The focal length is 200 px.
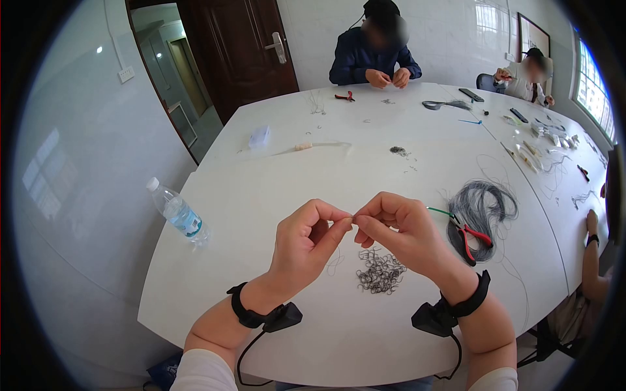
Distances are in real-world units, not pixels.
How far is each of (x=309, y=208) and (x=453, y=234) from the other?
0.321 metres

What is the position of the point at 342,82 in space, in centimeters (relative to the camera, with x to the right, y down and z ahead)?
(13.1, -59.2, 92.2)

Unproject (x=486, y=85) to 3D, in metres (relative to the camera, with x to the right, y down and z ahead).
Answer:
(1.463, -0.952, 1.054)

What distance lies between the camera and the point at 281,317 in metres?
0.243

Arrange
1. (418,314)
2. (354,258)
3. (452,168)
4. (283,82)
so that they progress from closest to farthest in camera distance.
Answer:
(418,314)
(354,258)
(452,168)
(283,82)

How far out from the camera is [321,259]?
0.211 m

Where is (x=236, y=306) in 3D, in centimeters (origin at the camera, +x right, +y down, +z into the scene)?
(-10.9, 14.8, 22.2)

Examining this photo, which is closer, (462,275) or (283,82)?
(462,275)

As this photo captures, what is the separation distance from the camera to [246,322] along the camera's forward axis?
221 millimetres

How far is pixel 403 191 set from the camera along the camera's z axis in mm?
434

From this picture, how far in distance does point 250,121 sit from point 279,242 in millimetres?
773

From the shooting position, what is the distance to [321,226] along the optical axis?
237 mm

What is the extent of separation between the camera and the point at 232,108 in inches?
62.54

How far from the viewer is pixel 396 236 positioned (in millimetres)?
185

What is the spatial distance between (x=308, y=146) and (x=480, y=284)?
571mm

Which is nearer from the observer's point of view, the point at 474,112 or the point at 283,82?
the point at 474,112

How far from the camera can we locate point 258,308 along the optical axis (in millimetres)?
217

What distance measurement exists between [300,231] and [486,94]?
1.302 m

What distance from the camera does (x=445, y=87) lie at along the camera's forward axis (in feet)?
2.681

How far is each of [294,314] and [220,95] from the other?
186.3 centimetres

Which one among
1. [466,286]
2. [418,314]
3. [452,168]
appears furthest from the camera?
[452,168]

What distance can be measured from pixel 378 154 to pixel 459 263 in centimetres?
40.2
